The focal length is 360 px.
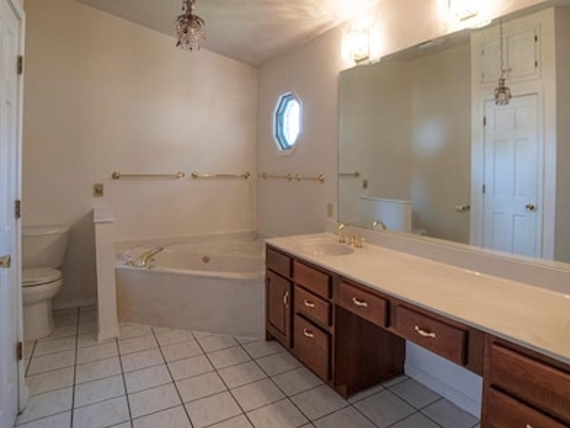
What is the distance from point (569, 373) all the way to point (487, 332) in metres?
0.24

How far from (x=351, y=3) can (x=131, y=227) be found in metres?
2.78

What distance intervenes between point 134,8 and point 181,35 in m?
1.70

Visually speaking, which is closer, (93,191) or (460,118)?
(460,118)

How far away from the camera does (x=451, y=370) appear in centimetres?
195

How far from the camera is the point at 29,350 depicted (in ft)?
9.19

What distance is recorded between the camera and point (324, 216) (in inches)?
114

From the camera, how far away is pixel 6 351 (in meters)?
1.81

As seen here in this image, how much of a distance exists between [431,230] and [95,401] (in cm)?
204

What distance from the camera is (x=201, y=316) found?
2.97 meters

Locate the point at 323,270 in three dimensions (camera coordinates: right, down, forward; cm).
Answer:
(23, 30, 199)

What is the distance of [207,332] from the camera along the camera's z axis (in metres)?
2.98

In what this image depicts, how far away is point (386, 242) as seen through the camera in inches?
89.4

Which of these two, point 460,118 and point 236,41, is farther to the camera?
point 236,41

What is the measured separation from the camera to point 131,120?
3544 mm

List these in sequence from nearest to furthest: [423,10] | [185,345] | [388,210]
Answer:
[423,10] → [388,210] → [185,345]

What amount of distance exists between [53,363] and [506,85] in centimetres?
309

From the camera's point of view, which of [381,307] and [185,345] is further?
[185,345]

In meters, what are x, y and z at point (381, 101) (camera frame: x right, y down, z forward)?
(0.67, -0.77, 2.29)

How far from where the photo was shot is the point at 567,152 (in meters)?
1.30

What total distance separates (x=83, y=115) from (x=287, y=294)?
247 centimetres

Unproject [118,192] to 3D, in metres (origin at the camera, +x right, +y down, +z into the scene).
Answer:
(-1.50, -0.22, 3.60)

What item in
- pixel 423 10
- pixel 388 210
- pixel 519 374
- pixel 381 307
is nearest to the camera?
pixel 519 374
